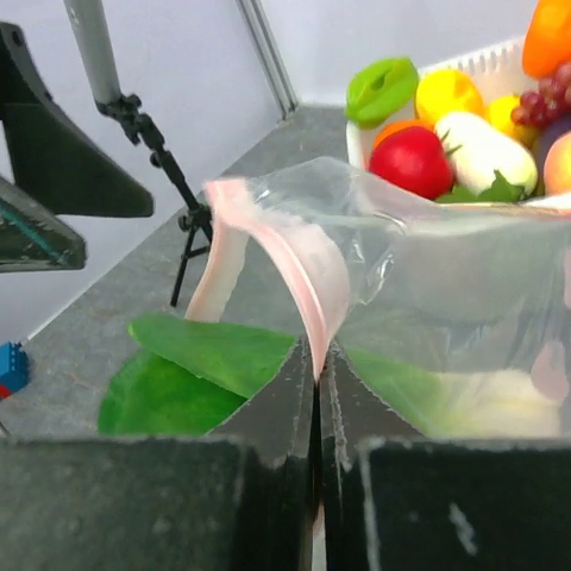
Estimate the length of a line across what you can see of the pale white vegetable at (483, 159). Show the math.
Physical span ≈ 5.5 cm
Edges: (465, 186), (501, 133)
Span in pixels = √((501 − 465)² + (186 − 133)²) = 64 px
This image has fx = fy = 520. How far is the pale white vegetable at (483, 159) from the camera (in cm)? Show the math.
Depth = focal length × physical span ÷ span in pixels = 520 × 5.5 ÷ 64 = 44.7 cm
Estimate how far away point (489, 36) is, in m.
0.683
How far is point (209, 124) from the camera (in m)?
0.922
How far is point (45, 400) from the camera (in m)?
0.602
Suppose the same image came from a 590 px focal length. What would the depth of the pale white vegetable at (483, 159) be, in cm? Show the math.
Depth = focal length × physical span ÷ span in pixels = 590 × 5.5 ÷ 64 = 50.7 cm
